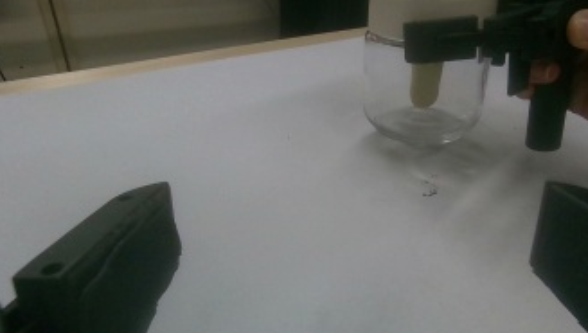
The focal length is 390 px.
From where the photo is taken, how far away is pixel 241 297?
0.180 metres

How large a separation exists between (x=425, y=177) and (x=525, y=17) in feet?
0.385

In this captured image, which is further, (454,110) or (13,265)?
(454,110)

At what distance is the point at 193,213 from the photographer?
228mm

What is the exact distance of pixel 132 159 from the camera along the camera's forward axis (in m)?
0.273

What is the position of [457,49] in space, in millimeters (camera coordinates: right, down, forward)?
(92, -65, 214)

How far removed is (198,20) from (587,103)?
152.9 centimetres

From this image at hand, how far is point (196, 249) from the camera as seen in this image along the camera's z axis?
20.5 cm

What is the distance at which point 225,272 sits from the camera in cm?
19.2

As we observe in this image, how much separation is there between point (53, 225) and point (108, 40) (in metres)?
1.350

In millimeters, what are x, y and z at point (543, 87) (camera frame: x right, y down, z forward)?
(168, -53, 252)

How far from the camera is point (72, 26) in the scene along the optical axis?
128.2 cm

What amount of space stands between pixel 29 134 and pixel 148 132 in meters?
0.082

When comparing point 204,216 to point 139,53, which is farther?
point 139,53

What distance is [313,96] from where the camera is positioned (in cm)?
38.6

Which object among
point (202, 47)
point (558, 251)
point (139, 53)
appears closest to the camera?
point (558, 251)

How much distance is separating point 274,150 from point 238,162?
3.1 centimetres

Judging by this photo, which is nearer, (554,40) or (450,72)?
(554,40)

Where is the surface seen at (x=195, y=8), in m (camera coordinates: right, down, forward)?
(-0.380, -0.611, 1.536)

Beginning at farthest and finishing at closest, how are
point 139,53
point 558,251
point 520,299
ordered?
point 139,53, point 520,299, point 558,251

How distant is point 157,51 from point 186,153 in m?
1.375

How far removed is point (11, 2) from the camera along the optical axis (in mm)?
1150

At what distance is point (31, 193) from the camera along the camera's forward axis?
0.237 meters
